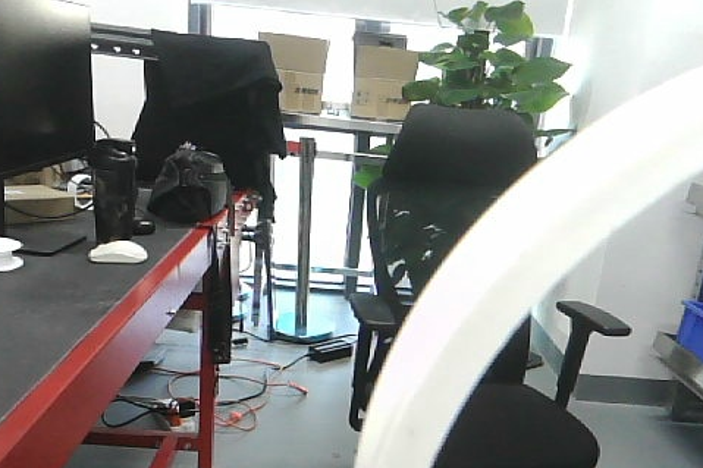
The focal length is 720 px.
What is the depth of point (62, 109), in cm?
149.9
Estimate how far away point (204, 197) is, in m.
1.754
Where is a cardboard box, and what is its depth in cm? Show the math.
Pixel: (298, 56)
Endpoints: (286, 111), (294, 36)
Size in the image = sqrt((294 - 286)^2 + (111 - 36)^2) = 75 px
True size ≈ 28.2 cm
Depth = focal length * true size / size in the image = 720 * 28.2 / 75 = 270.7 cm
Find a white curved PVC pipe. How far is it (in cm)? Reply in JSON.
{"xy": [677, 129], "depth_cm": 7.9}
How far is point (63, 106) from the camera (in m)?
1.504
